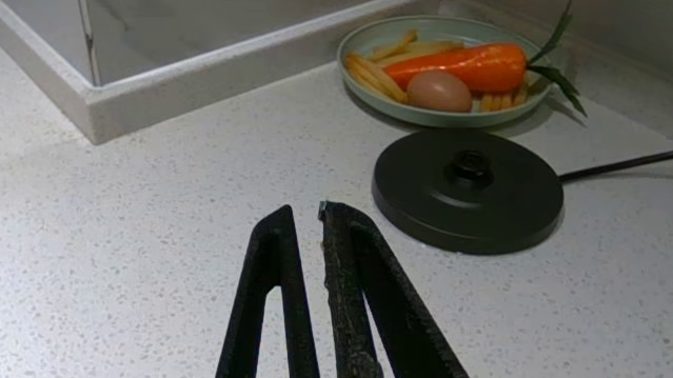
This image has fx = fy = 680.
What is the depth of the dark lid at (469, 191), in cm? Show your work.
Physical span ≈ 13.9 cm
Opposite edges: (374, 179), (562, 203)
Span in the image = √((562 - 374)² + (203 - 179)²) = 190 px
Depth = focal length × physical span / span in the image = 680 × 13.9 / 190 = 49.7 cm
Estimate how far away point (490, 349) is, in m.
0.414
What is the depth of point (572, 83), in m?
0.645
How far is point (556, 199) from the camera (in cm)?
50.4
